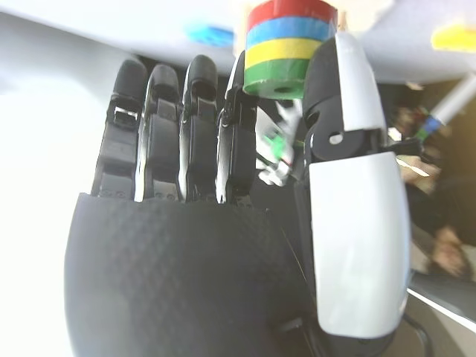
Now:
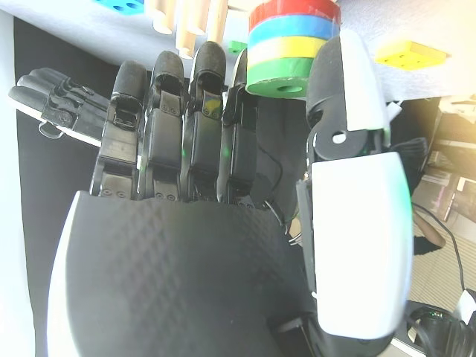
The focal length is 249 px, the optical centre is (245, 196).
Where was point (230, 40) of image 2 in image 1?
hidden
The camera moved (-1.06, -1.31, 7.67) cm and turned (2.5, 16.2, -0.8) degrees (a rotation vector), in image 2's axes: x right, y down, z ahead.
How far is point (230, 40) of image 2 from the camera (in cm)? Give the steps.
Match in image 1: hidden, so can't triangulate
Depth by eye ≈ 33.2 cm
